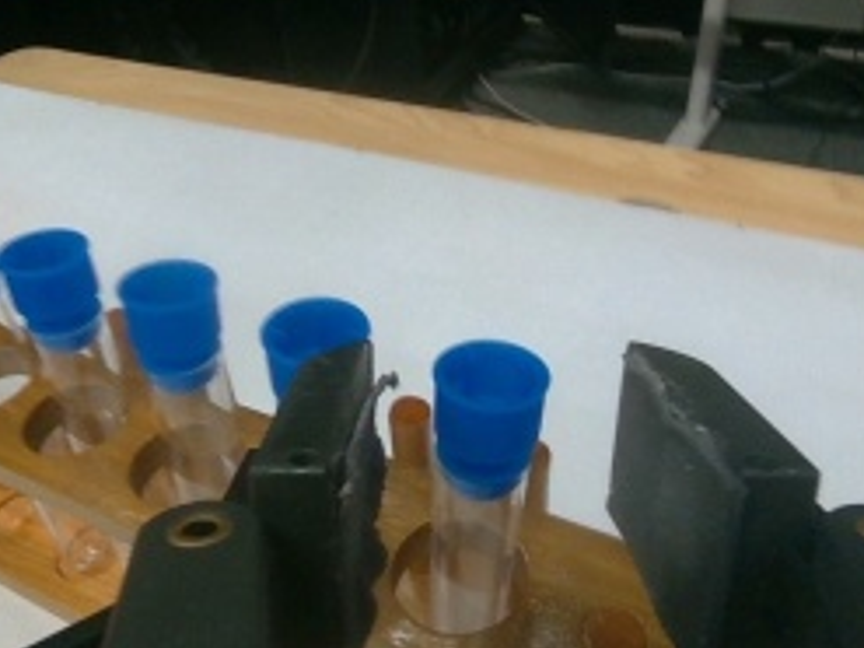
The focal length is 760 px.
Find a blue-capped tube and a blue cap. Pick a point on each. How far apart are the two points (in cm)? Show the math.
Blue-capped tube: pixel (169, 288), depth: about 13.1 cm
Blue cap: pixel (491, 376), depth: about 10.5 cm
Gap in the image plane: about 5.5 cm
Depth gap = 13.1 - 10.5 = 2.6 cm
Total distance = sqrt(gap in the image plane^2 + depth gap^2) = sqrt(5.5^2 + 2.6^2) = 6.1 cm
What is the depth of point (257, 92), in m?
0.530
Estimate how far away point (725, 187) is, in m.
0.400
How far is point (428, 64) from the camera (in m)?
1.697
